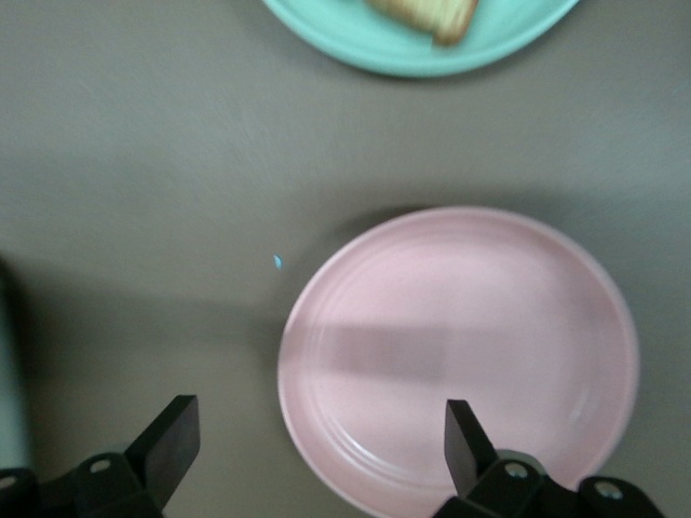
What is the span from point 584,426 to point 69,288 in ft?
1.118

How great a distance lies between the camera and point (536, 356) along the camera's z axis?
0.260 meters

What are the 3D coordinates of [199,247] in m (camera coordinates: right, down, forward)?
(-0.091, -0.010, 0.253)

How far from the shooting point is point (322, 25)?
216mm

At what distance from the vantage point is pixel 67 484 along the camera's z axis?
0.102 meters

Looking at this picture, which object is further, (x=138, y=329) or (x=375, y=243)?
(x=138, y=329)

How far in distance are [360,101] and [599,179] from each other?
0.144 meters

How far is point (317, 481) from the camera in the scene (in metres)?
0.285

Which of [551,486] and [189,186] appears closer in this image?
[551,486]

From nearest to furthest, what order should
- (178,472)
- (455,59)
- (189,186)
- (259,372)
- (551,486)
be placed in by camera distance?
(551,486) → (178,472) → (455,59) → (189,186) → (259,372)

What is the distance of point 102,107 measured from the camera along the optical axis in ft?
0.777

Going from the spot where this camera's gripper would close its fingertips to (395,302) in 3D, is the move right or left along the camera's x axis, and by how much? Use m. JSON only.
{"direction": "right", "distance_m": 0.039}

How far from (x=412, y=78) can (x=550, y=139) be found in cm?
8.4

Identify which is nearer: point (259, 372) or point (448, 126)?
point (448, 126)

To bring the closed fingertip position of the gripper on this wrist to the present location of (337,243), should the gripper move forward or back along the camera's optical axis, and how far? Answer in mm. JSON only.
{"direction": "forward", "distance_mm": 86}

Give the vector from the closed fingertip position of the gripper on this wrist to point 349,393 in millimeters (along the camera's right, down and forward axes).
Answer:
(11, 21, 104)

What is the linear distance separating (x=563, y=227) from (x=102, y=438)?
32.7cm

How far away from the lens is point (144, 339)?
26.6cm

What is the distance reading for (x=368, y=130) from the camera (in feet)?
0.772

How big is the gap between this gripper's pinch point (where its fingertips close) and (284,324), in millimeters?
105

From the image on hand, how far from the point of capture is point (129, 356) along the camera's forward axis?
269 millimetres

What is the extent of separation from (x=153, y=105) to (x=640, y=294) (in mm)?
307

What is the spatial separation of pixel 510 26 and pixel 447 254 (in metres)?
0.125

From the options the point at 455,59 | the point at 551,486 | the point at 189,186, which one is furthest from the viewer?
the point at 189,186

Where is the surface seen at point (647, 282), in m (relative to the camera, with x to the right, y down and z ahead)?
(0.179, 0.011, 0.249)

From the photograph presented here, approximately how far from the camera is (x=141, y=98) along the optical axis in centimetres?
23.5

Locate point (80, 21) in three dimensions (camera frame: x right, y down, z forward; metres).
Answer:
(-0.147, -0.133, 0.227)
